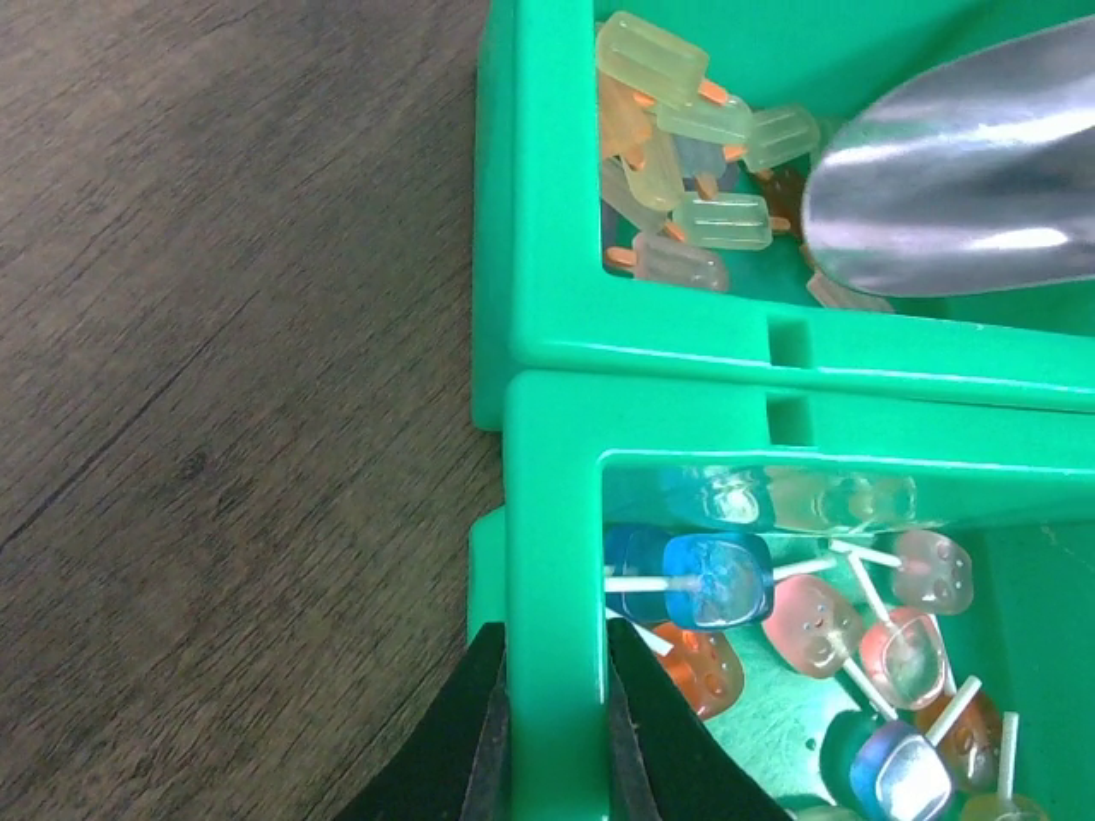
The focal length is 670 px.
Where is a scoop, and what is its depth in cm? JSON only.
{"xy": [955, 189], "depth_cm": 16.2}
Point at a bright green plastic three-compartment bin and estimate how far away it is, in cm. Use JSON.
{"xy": [550, 308], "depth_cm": 7.5}
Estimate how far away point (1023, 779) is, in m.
0.165
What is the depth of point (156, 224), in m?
0.135
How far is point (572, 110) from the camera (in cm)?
8.3
